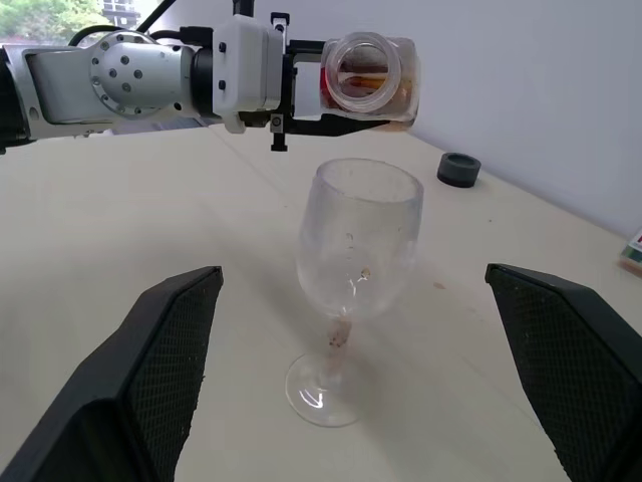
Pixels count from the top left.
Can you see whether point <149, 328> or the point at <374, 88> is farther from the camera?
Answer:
That would be the point at <374, 88>.
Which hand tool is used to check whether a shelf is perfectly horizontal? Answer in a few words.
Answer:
A spirit level
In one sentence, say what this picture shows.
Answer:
A robot arm holds a clear container above a stemmed glass on a pale table, with two dark gripper fingers in the foreground.
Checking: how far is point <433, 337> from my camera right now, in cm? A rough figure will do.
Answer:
Roughly 35 centimetres from the viewpoint.
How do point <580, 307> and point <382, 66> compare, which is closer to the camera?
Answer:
The closer one is point <580, 307>.
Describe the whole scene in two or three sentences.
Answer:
A clear stemmed glass stands on a pale tabletop, and a silver and white robot arm reaches in from the left holding a clear container with something reddish-brown inside. A small dark round object sits near the plain wall behind. Two black gripper fingers with textured pads frame the view at the lower left and right.
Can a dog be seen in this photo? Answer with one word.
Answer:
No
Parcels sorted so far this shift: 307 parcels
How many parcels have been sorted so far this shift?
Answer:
So far this shift, 307 parcels have been sorted.
